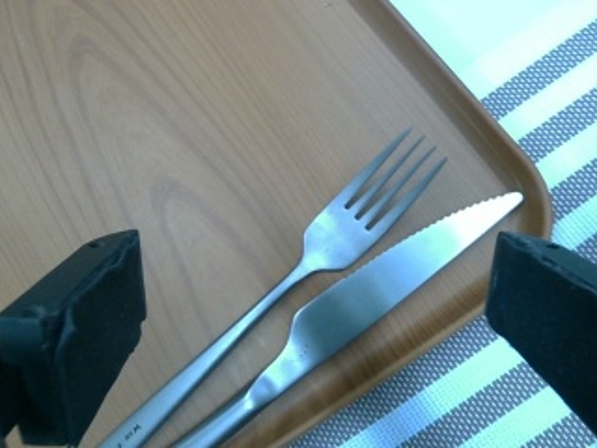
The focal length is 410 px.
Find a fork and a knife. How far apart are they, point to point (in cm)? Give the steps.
Fork: pixel (357, 217), depth ≈ 16.3 cm
Knife: pixel (347, 308), depth ≈ 15.5 cm
Difference across the image ≈ 3.5 cm
Depth difference = 16.3 - 15.5 = 0.8 cm
Total distance = √(difference across the image² + depth difference²) = √(3.5² + 0.8²) = 3.6 cm
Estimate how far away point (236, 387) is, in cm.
16.1
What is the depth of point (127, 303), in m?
0.083
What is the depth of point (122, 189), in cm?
18.3
